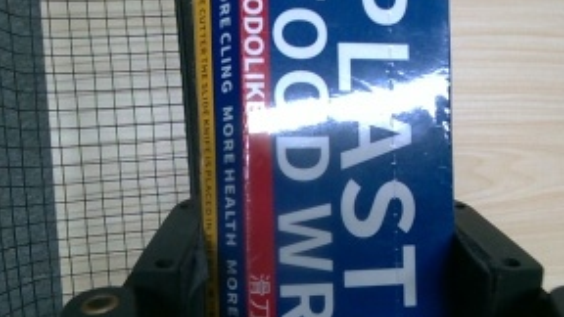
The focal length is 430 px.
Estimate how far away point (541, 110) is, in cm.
38.1
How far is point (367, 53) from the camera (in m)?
0.080
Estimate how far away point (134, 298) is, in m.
0.066
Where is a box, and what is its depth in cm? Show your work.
Location: (322, 38)
Endpoints: (202, 201), (450, 195)
Span in pixels = √((450 − 202)² + (201 − 195)²) = 248 px
True span ≈ 4.8 cm
Distance from the camera = focal length × true span ÷ span in pixels = 430 × 4.8 ÷ 248 = 8.3 cm
